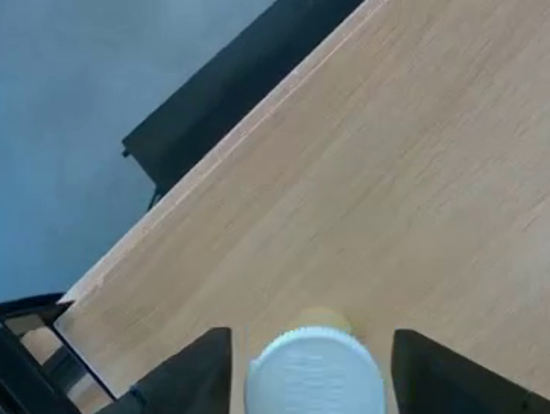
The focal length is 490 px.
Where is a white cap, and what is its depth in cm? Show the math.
Pixel: (315, 385)
Edge pixels: (245, 400), (385, 400)
Apparent size = 385 - 245 = 140 px
Real size: about 2.6 cm
Distance from the camera = focal length * real size / apparent size = 490 * 2.6 / 140 = 9.1 cm
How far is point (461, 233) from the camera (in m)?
0.143
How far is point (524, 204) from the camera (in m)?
0.141
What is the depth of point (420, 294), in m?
0.145
